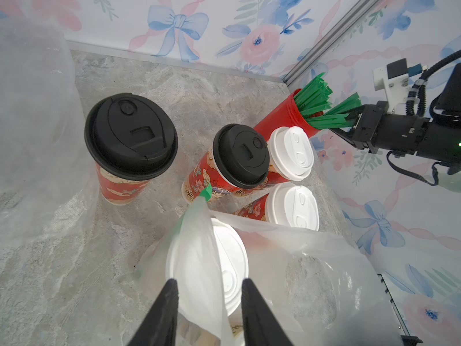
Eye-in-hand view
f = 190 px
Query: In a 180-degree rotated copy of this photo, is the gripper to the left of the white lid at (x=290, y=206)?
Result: no
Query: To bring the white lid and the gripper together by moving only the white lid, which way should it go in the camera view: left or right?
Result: left
